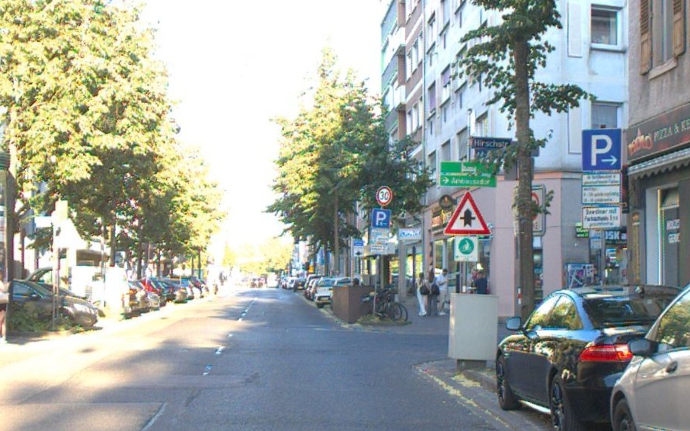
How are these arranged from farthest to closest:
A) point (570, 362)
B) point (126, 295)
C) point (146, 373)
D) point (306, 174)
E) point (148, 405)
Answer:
point (306, 174)
point (126, 295)
point (146, 373)
point (148, 405)
point (570, 362)

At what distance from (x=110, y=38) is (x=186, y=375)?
1590 cm

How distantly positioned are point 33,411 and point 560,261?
85.3 feet

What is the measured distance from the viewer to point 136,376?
772 inches

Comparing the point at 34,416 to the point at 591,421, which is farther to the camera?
the point at 34,416

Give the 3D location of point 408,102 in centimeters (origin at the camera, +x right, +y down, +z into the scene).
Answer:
(322, -544, 6299)

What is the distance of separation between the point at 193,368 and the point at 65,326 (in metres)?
12.5

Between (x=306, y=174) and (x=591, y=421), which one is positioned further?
(x=306, y=174)

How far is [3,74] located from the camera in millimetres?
34133

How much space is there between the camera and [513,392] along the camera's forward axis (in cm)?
1458

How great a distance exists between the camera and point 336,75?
2675 inches

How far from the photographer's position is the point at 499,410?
580 inches

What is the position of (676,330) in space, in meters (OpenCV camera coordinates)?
(2.47, 0.81, 9.24)

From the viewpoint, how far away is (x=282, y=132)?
225ft

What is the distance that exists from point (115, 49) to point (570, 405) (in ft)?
76.4

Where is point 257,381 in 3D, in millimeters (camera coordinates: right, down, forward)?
(-1326, 2422, 18633)

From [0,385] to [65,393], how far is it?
5.74 feet

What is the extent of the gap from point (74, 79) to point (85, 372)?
13246 millimetres

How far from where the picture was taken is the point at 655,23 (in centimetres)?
2341

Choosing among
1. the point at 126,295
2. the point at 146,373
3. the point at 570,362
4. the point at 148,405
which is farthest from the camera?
the point at 126,295

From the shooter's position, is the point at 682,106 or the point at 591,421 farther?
the point at 682,106

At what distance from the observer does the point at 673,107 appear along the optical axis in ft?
73.2

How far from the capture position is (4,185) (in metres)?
30.3
